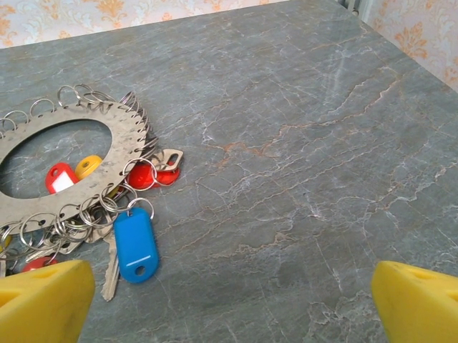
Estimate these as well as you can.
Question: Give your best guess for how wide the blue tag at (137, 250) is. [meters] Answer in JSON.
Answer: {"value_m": 0.02}

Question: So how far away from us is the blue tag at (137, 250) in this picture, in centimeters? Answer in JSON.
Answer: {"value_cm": 16}

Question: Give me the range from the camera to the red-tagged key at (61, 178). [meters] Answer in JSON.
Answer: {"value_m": 0.20}

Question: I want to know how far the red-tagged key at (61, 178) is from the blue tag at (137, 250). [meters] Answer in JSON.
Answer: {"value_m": 0.09}

